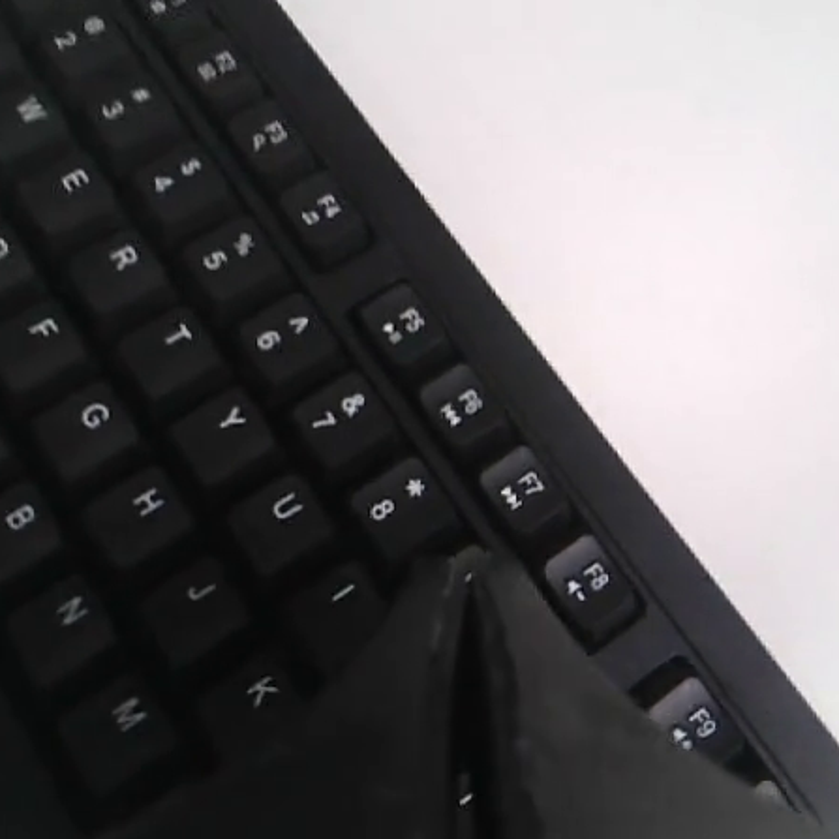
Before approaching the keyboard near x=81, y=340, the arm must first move 6.8 centimetres to the left and 2.8 centimetres up.
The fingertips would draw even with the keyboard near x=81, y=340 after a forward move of 6.2 centimetres.
